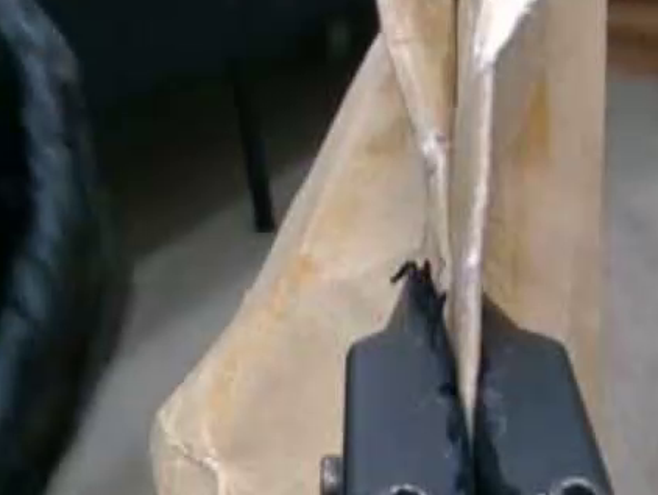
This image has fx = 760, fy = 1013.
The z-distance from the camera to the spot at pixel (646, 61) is 121 centimeters.
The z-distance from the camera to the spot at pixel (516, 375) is 11 centimeters.
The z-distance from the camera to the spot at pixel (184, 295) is 86 centimeters.
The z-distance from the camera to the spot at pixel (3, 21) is 28 centimeters.
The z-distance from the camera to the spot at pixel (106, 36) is 78 centimeters.
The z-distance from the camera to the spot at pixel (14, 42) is 28 centimeters.
